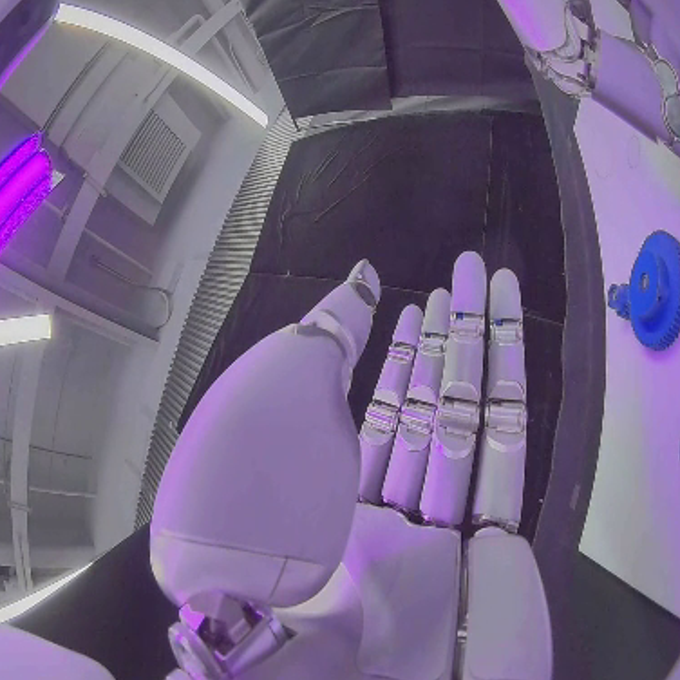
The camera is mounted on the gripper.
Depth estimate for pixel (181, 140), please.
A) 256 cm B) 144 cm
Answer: B
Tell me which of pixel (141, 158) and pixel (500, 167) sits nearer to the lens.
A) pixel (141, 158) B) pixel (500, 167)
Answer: B
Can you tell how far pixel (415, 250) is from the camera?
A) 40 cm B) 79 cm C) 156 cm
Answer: B
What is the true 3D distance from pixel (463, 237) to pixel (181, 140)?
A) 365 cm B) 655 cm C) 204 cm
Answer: C
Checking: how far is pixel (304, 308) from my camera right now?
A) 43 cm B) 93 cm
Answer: B
